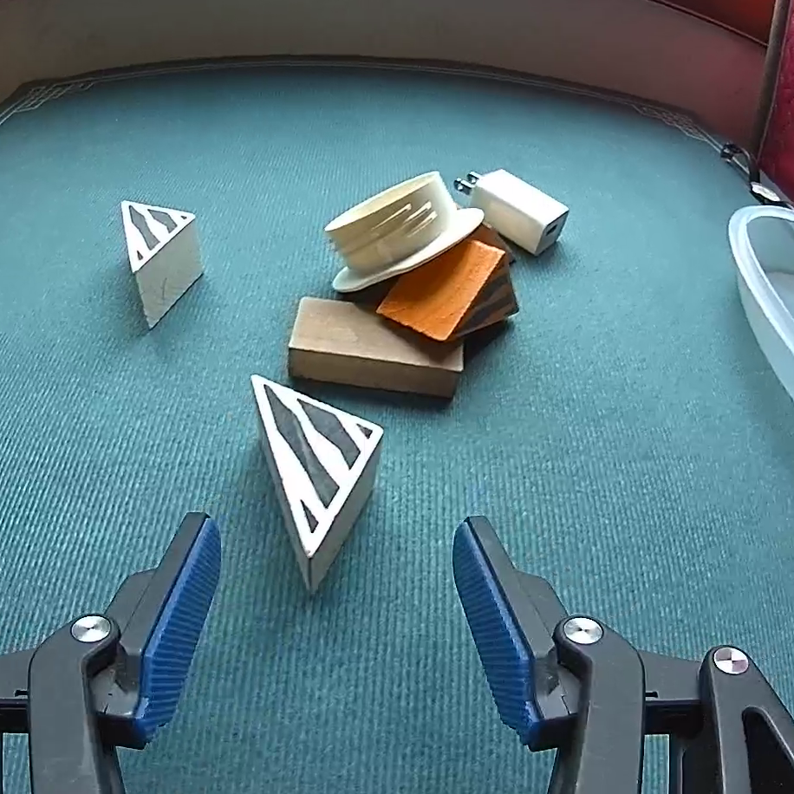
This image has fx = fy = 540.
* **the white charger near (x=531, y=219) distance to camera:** 9.0 inches
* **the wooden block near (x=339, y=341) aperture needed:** 0.9 inches
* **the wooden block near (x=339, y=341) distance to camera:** 7.1 inches
